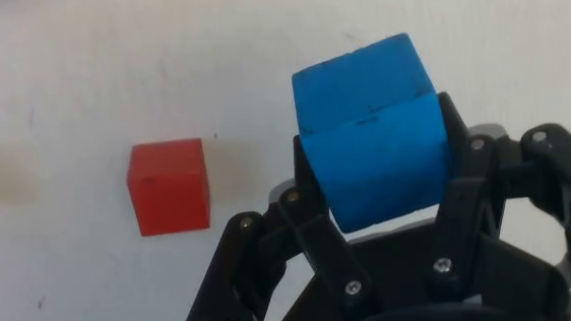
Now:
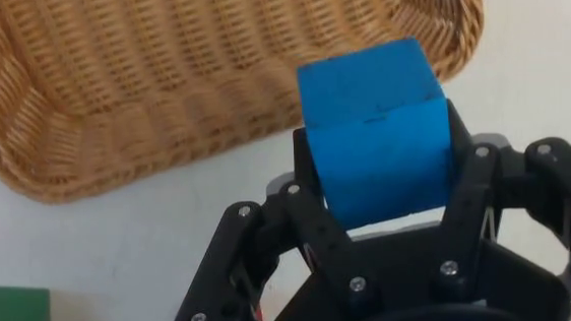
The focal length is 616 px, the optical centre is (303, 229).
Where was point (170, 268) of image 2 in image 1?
[95, 114]
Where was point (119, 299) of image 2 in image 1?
[44, 153]
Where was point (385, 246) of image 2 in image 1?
moved
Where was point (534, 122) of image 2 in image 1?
out of view
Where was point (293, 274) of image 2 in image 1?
[240, 121]
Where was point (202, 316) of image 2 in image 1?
moved
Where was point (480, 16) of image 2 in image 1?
out of view
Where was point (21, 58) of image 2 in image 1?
out of view
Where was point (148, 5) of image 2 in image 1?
out of view
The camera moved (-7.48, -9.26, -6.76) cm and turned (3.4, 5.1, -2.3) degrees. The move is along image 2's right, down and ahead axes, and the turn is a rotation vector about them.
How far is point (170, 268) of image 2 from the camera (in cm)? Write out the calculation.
In image 1: (95, 114)
Lens distortion: small
With the camera's turn undone = (95, 114) rotated by (-3.4, -5.1, 2.3) degrees = (39, 139)
Shift in x = 39 - 170 = -131 px
Pixels from centre = 39 - 303 = -264 px
Depth = (focal length * move right - pixels from centre * move ahead) / shift = (616 * (-7.48) - (-264) * (-6.76)) / (-131) = (-4607.68 - 1784.64) / (-131) = -6392.32 / (-131) = 48.8 cm
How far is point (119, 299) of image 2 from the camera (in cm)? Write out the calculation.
In image 1: (44, 153)
Lens distortion: small
With the camera's turn undone = (44, 153) rotated by (-3.4, -5.1, 2.3) degrees = (-19, 176)
Shift in x = -19 - 119 = -138 px
Pixels from centre = -19 - 303 = -322 px
Depth = (focal length * move right - pixels from centre * move ahead) / shift = (616 * (-7.48) - (-322) * (-6.76)) / (-138) = (-4607.68 - 2176.72) / (-138) = -6784.4 / (-138) = 49.2 cm
